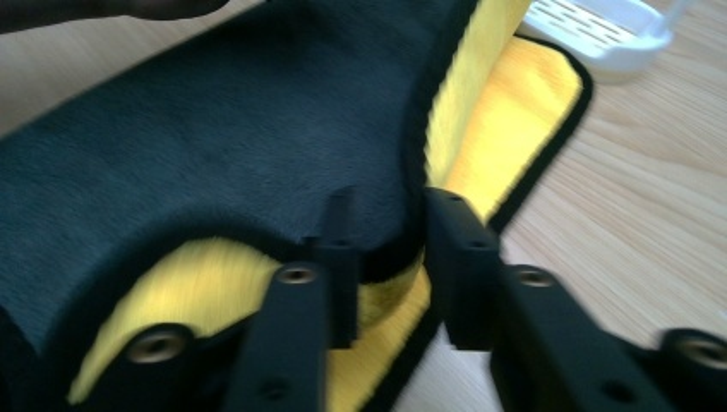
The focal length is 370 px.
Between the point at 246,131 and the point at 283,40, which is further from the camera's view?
the point at 283,40

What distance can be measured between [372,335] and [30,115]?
0.654ft

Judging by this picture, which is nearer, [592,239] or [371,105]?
[592,239]

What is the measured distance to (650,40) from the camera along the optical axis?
0.700 feet

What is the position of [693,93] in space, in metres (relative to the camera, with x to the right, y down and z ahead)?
(0.206, -0.070, 0.231)

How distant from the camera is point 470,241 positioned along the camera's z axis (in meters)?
0.076

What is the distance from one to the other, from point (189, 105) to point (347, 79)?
0.263ft

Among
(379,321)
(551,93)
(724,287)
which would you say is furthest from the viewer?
(551,93)

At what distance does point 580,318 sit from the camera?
58 millimetres

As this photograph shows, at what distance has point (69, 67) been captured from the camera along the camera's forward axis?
20.4 cm

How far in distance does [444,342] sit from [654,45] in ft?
0.690

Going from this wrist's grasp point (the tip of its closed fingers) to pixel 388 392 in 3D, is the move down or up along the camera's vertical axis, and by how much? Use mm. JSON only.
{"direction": "down", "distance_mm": 55}

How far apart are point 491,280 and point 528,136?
0.467ft

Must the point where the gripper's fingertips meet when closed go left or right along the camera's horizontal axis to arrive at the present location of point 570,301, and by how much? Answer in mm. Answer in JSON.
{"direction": "right", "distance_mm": 26}

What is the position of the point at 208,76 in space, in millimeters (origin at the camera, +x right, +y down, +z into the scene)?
(-81, -68, 194)

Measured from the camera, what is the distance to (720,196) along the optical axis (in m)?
0.185

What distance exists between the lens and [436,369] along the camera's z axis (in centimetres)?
12.9

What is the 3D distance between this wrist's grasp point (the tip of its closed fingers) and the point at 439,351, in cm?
5.3

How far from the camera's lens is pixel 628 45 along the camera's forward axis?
21.1cm

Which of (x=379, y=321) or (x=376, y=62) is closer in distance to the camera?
(x=379, y=321)

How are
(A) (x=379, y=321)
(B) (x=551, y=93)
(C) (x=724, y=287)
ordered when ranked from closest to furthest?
(A) (x=379, y=321), (C) (x=724, y=287), (B) (x=551, y=93)

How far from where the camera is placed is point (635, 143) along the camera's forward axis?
20.1 centimetres

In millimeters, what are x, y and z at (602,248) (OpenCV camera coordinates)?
(105, 19, 163)

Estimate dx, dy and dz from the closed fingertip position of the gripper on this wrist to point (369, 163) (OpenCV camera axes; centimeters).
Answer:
(-0.6, -2.5, 5.7)

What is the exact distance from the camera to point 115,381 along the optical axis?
50 mm

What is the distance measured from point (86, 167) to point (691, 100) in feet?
1.089

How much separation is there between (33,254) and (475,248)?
0.149 m
